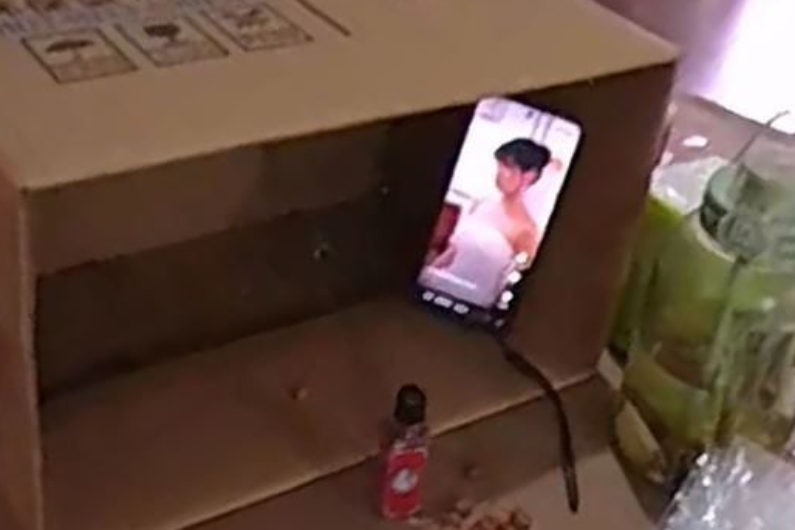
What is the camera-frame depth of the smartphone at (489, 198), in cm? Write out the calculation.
Edge pixels: (532, 106), (456, 317)
True size parallel to the image plane ~ 15.3 cm
Size in pixels = sqrt((532 - 456)**2 + (317 - 106)**2) = 224 px
Focal length ~ 1160 px
Depth = focal length * true size / size in pixels = 1160 * 15.3 / 224 = 79.2 cm
